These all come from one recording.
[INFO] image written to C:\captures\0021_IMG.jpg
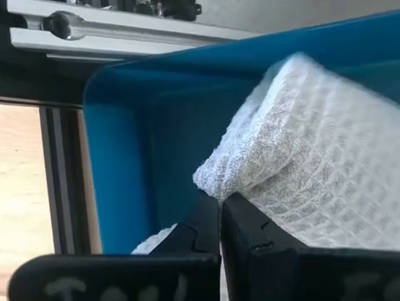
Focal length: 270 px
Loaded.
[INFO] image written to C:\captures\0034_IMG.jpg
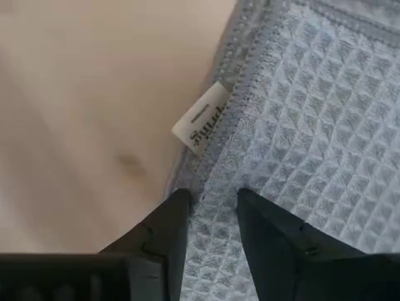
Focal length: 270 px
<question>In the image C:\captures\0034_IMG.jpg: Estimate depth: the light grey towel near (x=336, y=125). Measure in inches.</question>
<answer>The light grey towel near (x=336, y=125) sits about 4.0 in away.</answer>
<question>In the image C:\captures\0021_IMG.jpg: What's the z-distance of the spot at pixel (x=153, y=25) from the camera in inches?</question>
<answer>Roughly 4.5 in from the viewpoint.</answer>
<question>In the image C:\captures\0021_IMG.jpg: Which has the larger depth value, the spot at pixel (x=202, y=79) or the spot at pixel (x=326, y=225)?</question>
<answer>I think the spot at pixel (x=202, y=79).</answer>
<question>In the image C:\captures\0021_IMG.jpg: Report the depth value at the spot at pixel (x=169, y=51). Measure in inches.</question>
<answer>The camera is 5.0 in from the spot at pixel (x=169, y=51).</answer>
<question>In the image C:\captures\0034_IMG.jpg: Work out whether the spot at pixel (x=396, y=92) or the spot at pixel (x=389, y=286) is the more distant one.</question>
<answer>The spot at pixel (x=396, y=92) sits farther back.</answer>
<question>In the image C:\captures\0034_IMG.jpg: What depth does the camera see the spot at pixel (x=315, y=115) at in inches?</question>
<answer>Maybe 4.0 in.</answer>
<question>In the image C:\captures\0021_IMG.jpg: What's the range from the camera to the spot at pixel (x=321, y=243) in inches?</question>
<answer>It's 5.1 in away.</answer>
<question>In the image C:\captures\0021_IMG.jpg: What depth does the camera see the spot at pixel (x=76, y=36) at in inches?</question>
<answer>Around 4.1 in.</answer>
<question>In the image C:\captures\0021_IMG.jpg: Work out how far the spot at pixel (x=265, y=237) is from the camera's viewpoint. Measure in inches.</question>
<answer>The depth is 2.6 in.</answer>
